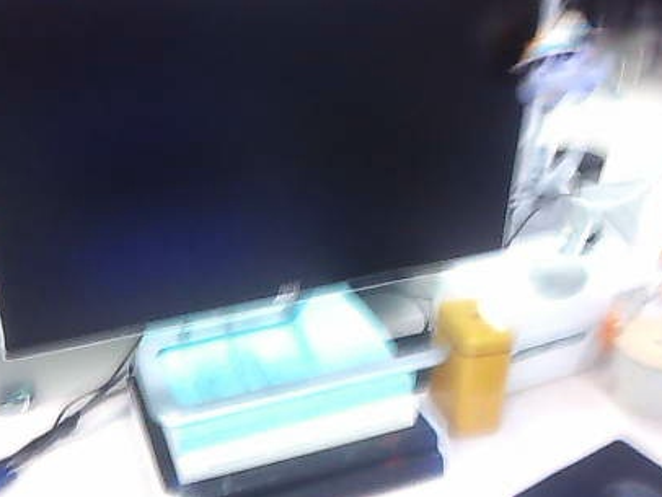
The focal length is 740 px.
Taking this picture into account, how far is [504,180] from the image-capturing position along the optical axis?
77.2 centimetres

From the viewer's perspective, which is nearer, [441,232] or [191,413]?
[191,413]

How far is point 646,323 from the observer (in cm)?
90.7

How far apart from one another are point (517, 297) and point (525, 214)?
211 millimetres

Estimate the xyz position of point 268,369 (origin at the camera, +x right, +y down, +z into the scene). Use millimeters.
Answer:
(-66, 127, 775)

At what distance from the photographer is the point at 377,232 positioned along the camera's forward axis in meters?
0.738

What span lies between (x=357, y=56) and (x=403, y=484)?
43.4 cm

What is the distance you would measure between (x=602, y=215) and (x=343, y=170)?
48.3 cm

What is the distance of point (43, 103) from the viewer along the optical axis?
0.549 m

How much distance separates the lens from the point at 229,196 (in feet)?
2.136

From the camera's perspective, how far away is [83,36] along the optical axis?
53.8 cm

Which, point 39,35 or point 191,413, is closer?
point 39,35

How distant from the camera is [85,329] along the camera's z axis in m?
0.658

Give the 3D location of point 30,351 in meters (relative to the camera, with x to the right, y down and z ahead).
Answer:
(-0.268, 0.092, 0.646)

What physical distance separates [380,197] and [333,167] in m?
0.065

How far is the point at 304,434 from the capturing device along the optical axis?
73.6cm

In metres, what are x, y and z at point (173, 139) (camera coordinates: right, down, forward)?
(-0.130, -0.091, 0.604)

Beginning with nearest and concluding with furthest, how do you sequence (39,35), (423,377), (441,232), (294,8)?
(39,35), (294,8), (441,232), (423,377)

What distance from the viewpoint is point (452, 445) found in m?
0.833

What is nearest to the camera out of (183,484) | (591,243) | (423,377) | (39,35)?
(39,35)

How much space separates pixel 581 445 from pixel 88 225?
1.902ft

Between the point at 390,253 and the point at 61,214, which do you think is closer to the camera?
the point at 61,214

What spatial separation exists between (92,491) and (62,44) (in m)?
0.457
